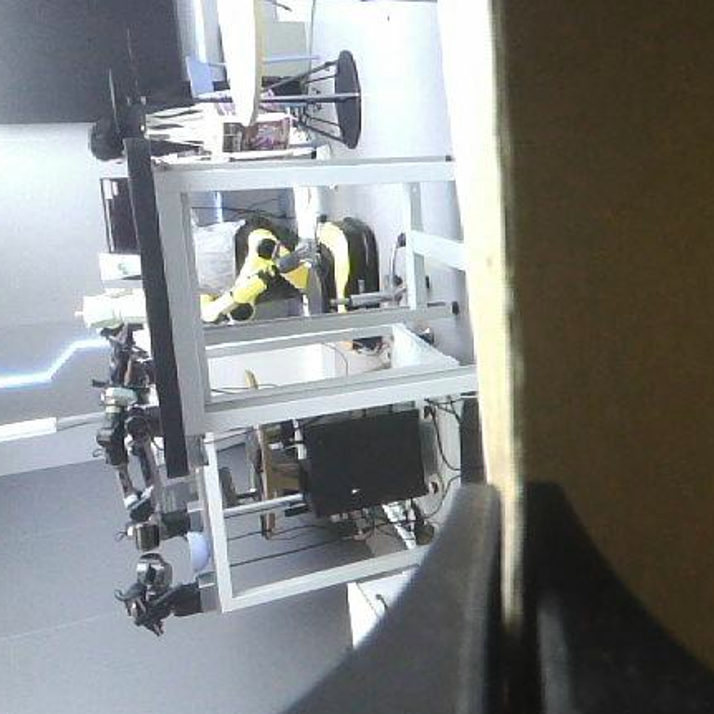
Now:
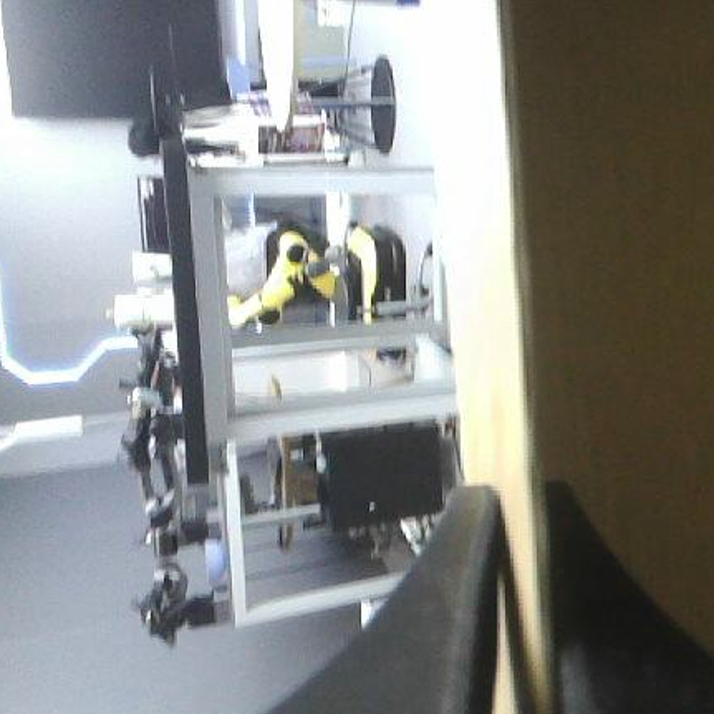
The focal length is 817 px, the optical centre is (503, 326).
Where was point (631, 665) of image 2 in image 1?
on the gripper
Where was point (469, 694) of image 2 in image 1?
on the gripper
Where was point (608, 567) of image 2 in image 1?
on the gripper
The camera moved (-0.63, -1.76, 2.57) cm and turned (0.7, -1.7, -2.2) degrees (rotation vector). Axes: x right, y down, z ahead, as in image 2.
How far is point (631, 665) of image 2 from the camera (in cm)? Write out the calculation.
Match in image 1: it moves with the camera, so can't triangulate
Estimated depth ≈ 7.2 cm
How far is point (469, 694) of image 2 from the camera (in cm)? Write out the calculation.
Match in image 1: it moves with the camera, so can't triangulate
Estimated depth ≈ 7.0 cm
